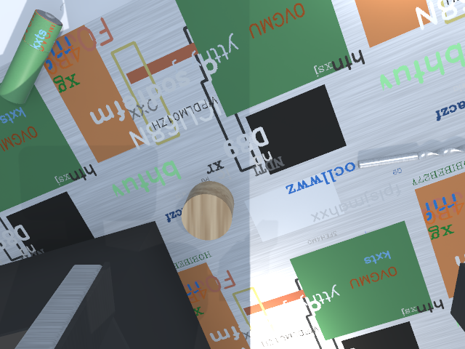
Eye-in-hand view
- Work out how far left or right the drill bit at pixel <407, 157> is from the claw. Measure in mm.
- Around 83 mm to the right.
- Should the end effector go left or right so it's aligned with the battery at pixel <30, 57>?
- Left, judging by the image.
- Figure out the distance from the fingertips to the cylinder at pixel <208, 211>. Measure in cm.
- Around 12 cm to the cylinder at pixel <208, 211>.
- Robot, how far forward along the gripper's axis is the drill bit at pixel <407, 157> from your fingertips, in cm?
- About 13 cm along the axis.
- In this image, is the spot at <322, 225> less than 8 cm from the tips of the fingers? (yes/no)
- no
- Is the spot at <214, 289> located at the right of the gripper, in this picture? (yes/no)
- no
